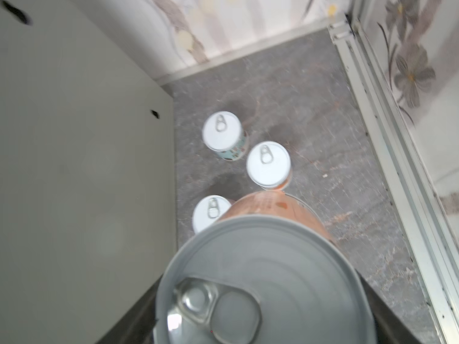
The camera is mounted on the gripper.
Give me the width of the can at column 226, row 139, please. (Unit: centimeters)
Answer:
7
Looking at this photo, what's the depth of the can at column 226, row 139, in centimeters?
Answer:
38
